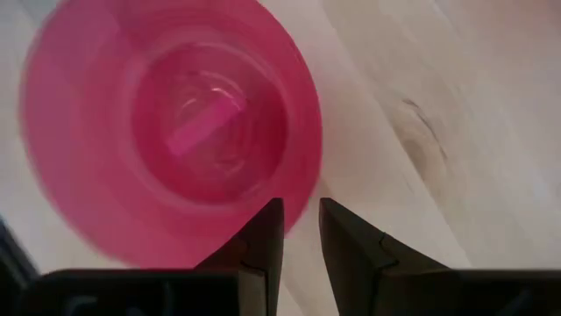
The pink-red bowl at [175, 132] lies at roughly 15.5 centimeters from the camera.
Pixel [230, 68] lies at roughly 14.4 centimeters from the camera.
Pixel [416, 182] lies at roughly 14.0 centimeters from the camera.
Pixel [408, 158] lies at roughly 13.8 centimeters from the camera.
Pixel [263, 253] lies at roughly 6.4 centimeters from the camera.
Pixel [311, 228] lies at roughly 15.2 centimeters from the camera.
